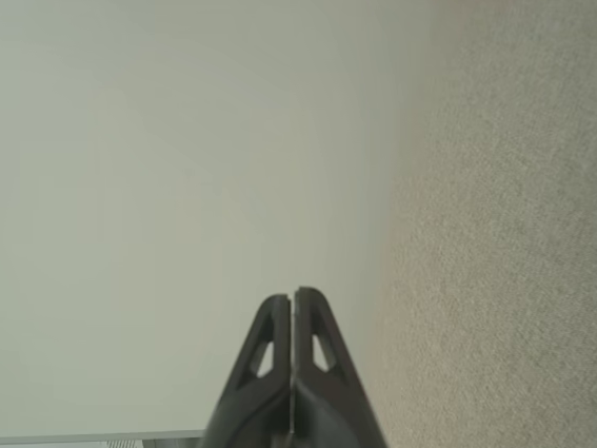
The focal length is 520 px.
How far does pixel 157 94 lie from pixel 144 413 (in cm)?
65.8

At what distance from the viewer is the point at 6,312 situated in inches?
35.19

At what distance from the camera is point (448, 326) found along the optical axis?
0.330 meters

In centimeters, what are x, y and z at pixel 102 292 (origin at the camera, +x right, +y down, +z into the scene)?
(-34.4, 12.0, 89.9)

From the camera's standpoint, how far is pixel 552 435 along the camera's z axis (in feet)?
0.713

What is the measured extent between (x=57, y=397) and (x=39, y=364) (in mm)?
91

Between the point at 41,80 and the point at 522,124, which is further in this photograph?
the point at 41,80

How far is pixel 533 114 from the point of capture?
0.764 feet

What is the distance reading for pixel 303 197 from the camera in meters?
0.841

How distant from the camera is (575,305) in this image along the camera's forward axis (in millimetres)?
203

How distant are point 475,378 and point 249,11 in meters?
0.587

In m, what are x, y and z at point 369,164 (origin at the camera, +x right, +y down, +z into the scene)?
(0.109, -0.091, 0.817)

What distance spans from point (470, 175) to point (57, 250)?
748 mm

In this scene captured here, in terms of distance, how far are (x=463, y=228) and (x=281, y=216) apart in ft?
1.849

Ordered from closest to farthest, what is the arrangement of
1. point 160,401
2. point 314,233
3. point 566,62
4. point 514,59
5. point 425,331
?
point 566,62 → point 514,59 → point 425,331 → point 314,233 → point 160,401

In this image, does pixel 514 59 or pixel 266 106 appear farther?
pixel 266 106

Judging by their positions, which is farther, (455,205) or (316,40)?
(316,40)

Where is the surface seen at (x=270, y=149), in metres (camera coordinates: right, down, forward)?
(-0.044, -0.113, 0.801)

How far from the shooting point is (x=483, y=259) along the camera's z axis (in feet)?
0.921

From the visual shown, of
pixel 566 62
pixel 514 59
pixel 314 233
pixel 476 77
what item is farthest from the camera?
pixel 314 233

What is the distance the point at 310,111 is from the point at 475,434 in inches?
22.46

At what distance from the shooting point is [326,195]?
33.08 inches

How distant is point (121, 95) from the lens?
2.471 ft
